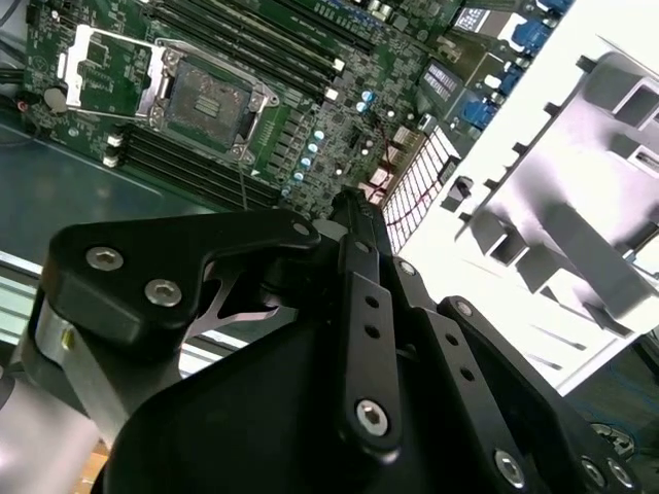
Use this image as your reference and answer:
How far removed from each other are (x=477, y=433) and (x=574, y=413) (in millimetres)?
40

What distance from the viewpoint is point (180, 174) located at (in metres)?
0.364

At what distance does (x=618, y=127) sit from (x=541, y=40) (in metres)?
0.211

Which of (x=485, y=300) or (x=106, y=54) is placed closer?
(x=106, y=54)

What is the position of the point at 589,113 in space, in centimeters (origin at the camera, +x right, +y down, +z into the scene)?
(21.9, -10.9, 33.8)

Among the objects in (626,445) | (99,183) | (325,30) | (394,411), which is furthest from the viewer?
(626,445)

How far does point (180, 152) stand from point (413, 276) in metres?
0.289

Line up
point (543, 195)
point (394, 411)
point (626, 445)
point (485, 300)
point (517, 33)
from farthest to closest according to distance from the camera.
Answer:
1. point (626, 445)
2. point (485, 300)
3. point (543, 195)
4. point (517, 33)
5. point (394, 411)

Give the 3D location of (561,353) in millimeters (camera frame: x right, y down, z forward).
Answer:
(285, 134, 493)

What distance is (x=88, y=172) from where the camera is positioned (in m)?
0.347

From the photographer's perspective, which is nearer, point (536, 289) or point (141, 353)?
point (141, 353)

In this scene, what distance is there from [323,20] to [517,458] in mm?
305

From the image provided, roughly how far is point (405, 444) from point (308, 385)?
0.020m

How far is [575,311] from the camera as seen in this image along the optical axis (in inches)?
18.06

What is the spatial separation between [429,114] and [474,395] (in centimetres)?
26.6

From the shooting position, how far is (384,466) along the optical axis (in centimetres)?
6.0

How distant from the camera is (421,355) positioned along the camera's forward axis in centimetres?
9.4

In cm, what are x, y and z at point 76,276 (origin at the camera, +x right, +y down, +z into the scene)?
(-4.4, 0.6, 7.0)

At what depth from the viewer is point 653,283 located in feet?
1.402

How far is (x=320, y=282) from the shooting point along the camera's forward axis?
0.376 ft

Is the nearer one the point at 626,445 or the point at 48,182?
the point at 48,182

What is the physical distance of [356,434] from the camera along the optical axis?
0.198 feet

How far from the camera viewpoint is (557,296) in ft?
1.444
